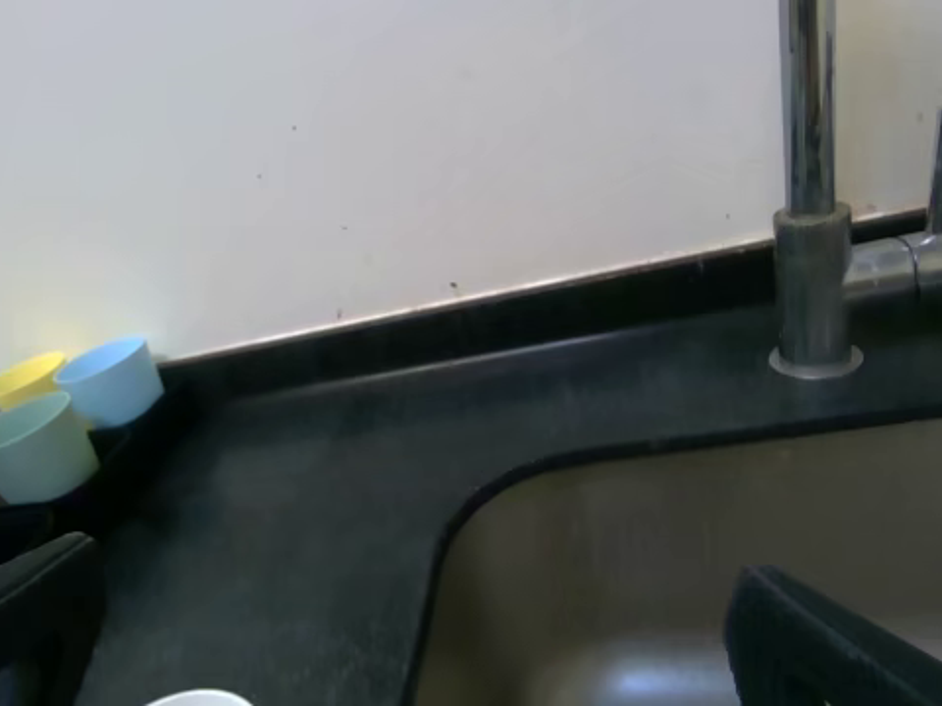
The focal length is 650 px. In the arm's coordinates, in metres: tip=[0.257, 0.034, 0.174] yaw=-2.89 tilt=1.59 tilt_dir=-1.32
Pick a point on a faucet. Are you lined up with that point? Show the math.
Faucet: at (835, 275)
Spot straight below the gripper: below the image
Offset right in the image ≈ 0.203 m
Offset up in the image ≈ 0.272 m
Image right, in the arm's axes = (cos(yaw), sin(yaw)) = (cos(-2.89), sin(-2.89)) = (-0.969, -0.249)
Image up, in the arm's axes = (-sin(yaw), cos(yaw)) = (0.249, -0.969)
Move = offset right × image right + offset up × image up = 0.203 × (-0.969, -0.249) + 0.272 × (0.249, -0.969) = (-0.129, -0.314) m
New position = tip + move = (0.257, 0.034) + (-0.129, -0.314) = (0.128, -0.280) m
Distance to move = √((-0.129)² + (-0.314)²) = 0.339 m
Lined up (within 0.02 m)? 0.339 ≥ 0.02, so no
